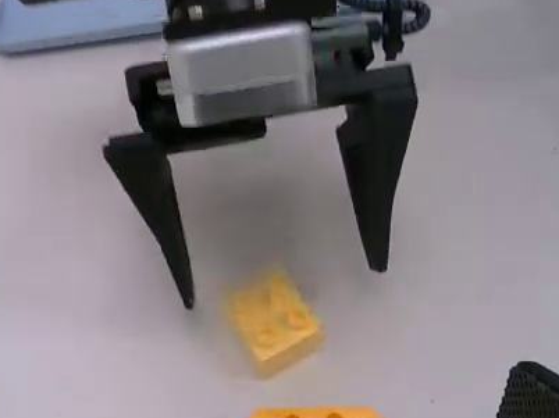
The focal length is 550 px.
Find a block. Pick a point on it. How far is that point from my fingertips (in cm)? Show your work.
Where the fingertips would meet: at (242, 396), depth: about 9.5 cm
Block: at (278, 329), depth: about 24.4 cm
Forward = object depth - fingertip depth = 24.4 - 9.5 = 14.9 cm
Right of the fingertips: about 1.7 cm
Down from the fingertips: about 2.4 cm
Straight-line distance = sqrt(forward^2 + right^2 + down^2) = sqrt(14.9^2 + 1.7^2 + 2.4^2) = 15.2 cm
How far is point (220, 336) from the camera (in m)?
0.263
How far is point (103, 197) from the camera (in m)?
0.336
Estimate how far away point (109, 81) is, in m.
0.422
